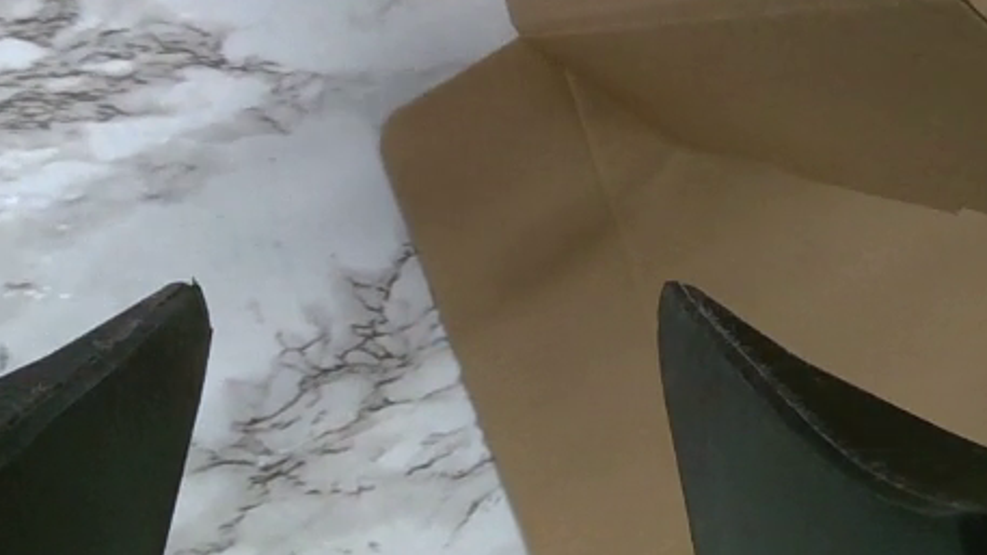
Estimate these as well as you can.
The cardboard at (934, 83) is located 8.0 cm from the end effector's fingertips.
